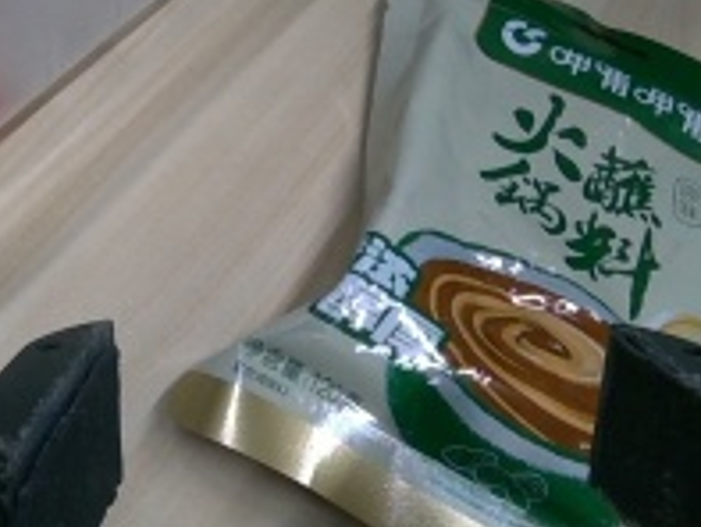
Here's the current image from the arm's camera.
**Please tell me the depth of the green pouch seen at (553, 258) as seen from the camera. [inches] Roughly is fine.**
~7 inches

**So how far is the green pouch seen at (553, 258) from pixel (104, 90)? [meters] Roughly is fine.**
~0.11 meters

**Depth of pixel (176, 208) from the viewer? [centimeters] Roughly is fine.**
~17 centimeters

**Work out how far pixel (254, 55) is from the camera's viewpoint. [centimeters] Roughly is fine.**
~21 centimeters

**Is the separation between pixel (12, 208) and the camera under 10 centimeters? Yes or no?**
no

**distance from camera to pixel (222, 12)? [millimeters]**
~216 millimeters

